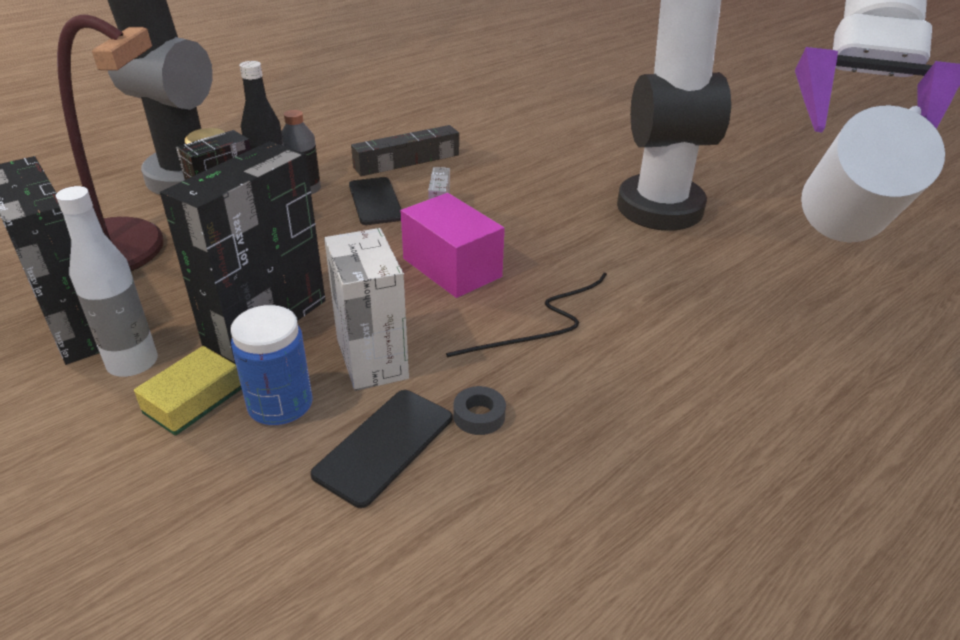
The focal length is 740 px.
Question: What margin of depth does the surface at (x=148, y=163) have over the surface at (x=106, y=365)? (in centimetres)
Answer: about 37.3 centimetres

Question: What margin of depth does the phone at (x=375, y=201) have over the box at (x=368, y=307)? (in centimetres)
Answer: about 41.4 centimetres

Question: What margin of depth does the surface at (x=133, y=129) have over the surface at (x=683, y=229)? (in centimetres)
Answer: about 26.3 centimetres

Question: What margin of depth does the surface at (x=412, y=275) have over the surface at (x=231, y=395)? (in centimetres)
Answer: about 20.8 centimetres

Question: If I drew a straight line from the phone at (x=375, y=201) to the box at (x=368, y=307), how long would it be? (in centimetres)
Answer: about 45.6 centimetres

